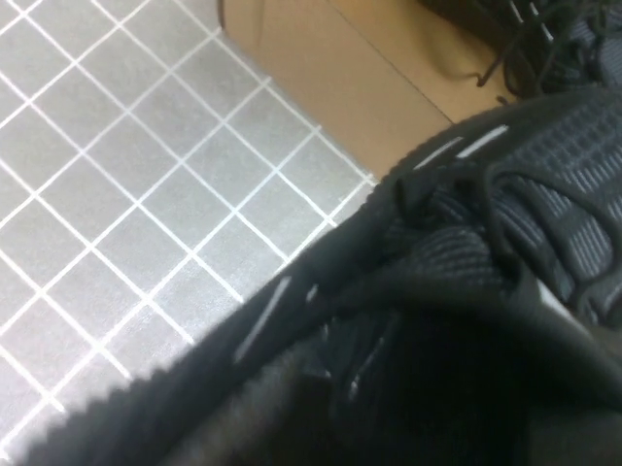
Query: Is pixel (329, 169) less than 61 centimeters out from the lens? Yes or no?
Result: yes
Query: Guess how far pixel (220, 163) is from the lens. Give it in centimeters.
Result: Roughly 39 centimeters from the viewpoint.
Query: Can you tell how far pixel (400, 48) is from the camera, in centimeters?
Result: Its depth is about 42 centimeters.
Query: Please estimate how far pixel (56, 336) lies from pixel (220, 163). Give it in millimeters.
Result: Around 147 millimeters.
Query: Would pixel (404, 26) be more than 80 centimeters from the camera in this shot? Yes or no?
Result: no
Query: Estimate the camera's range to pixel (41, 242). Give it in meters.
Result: 0.36 meters, roughly.
